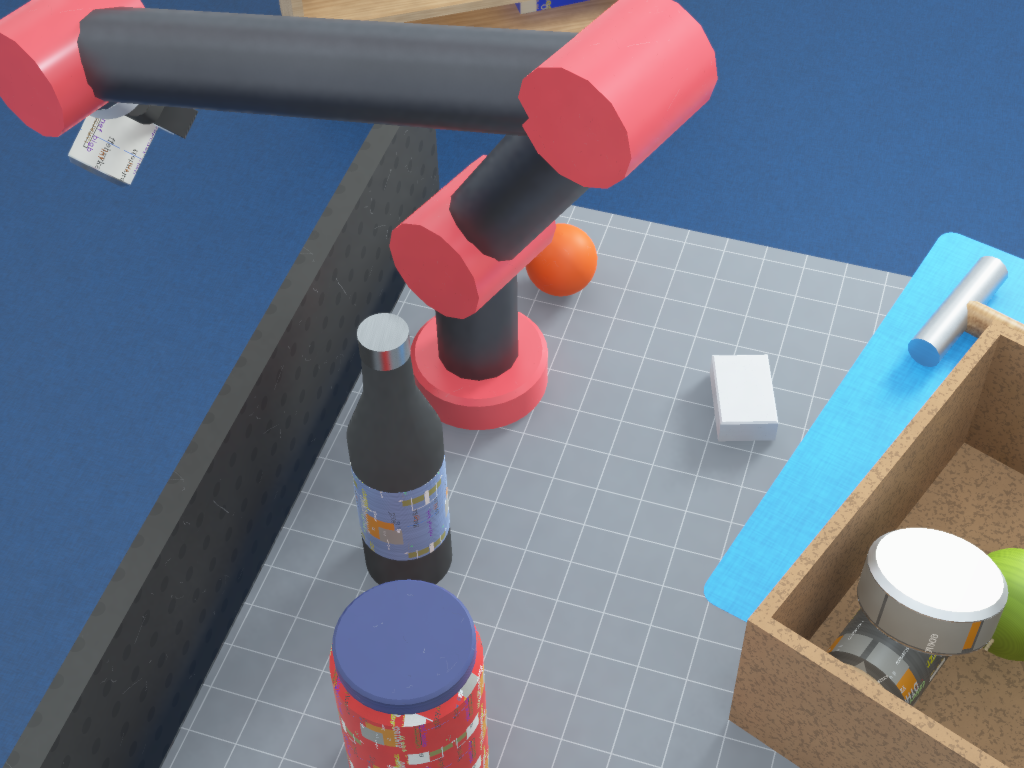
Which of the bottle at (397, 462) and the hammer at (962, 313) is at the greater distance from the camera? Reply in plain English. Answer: Depth comparison of the bottle at (397, 462) and the hammer at (962, 313): the farther is the hammer.
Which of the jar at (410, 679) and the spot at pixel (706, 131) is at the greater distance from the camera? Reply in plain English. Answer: Depth comparison of the jar at (410, 679) and the spot at pixel (706, 131): the farther is the spot at pixel (706, 131).
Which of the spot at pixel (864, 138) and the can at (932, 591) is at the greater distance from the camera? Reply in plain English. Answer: Depth comparison of the spot at pixel (864, 138) and the can at (932, 591): the farther is the spot at pixel (864, 138).
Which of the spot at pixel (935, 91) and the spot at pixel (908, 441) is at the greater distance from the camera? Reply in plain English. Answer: Depth comparison of the spot at pixel (935, 91) and the spot at pixel (908, 441): the farther is the spot at pixel (935, 91).
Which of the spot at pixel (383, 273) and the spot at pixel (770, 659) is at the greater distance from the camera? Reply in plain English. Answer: Depth comparison of the spot at pixel (383, 273) and the spot at pixel (770, 659): the farther is the spot at pixel (383, 273).
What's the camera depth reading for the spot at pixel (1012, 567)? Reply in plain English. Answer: The camera sees the spot at pixel (1012, 567) at a depth of 0.979 metres.
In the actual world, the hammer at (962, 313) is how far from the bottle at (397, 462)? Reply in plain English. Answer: From the hammer at (962, 313) to the bottle at (397, 462) it is 0.484 metres.
